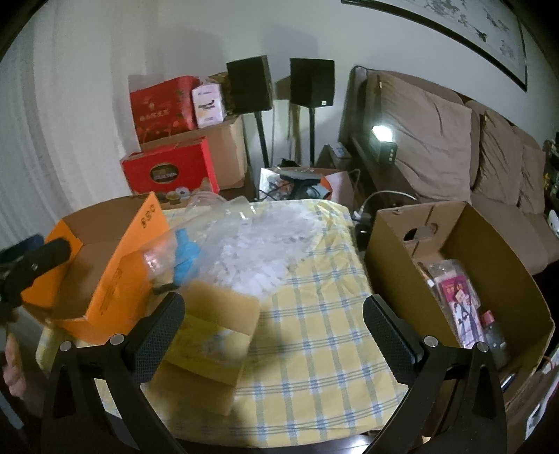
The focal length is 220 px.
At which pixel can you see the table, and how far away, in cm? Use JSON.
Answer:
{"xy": [314, 349], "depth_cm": 21.1}

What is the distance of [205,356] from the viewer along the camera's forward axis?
0.496ft

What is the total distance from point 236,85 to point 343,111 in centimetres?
59.2

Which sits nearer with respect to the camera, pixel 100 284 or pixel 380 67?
pixel 100 284

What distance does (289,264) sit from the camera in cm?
28.6

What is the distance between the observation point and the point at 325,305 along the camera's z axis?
0.25m

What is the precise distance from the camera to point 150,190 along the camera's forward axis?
0.69 meters

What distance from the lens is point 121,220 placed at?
35.1cm

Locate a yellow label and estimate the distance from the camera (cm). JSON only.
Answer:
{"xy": [213, 332], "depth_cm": 16.8}

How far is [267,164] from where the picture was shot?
968 mm

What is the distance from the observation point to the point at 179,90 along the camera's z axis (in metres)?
0.56

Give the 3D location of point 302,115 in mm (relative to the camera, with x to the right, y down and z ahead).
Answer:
(142, -586, 968)

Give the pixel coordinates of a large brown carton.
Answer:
(465, 251)

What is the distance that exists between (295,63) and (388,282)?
2.882ft

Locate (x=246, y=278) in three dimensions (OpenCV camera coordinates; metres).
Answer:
(-0.032, 0.053, 0.236)

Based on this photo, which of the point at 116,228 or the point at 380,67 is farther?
the point at 380,67

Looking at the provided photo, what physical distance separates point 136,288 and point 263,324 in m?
0.18

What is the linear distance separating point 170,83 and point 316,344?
806 mm

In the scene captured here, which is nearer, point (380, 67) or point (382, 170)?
point (382, 170)

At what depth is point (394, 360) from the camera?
6.5 centimetres
